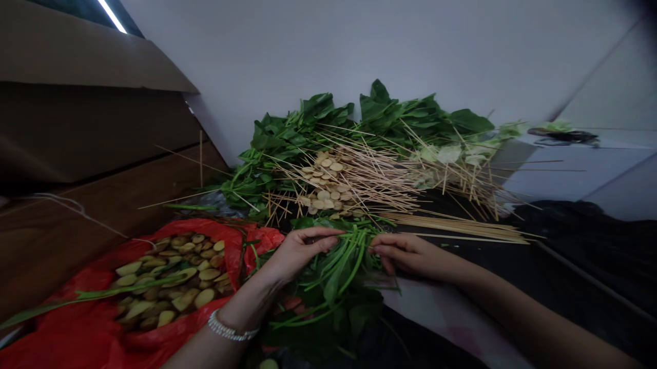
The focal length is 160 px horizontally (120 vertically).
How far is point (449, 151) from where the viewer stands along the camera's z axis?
448 mm

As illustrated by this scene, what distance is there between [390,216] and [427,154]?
273 mm

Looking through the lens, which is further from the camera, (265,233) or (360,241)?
(265,233)

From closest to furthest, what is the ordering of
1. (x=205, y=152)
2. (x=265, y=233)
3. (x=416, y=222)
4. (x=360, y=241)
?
(x=360, y=241)
(x=265, y=233)
(x=416, y=222)
(x=205, y=152)

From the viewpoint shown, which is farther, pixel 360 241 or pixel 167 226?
pixel 167 226

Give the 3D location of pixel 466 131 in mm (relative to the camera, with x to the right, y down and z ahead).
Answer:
(356, -197, 430)

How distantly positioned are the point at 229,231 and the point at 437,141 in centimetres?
63.9

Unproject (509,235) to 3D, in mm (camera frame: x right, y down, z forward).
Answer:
(385, 143, 351)

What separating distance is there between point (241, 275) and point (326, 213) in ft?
0.764

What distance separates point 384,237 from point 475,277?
0.110 m

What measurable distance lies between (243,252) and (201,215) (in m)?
0.200

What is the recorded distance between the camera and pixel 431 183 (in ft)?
1.813

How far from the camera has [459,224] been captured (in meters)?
0.387

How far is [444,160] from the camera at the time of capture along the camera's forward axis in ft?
1.462

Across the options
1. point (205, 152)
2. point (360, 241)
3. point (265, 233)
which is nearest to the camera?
point (360, 241)

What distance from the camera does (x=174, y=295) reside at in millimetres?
269

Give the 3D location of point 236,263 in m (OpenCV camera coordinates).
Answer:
(-0.182, 0.189, 0.298)

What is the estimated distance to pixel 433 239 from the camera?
1.153ft

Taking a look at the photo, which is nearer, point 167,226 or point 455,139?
point 167,226

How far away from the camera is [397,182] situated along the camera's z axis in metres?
0.414

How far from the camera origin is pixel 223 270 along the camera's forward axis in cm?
30.7

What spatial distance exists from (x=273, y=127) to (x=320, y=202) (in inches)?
12.20

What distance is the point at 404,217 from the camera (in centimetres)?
42.0
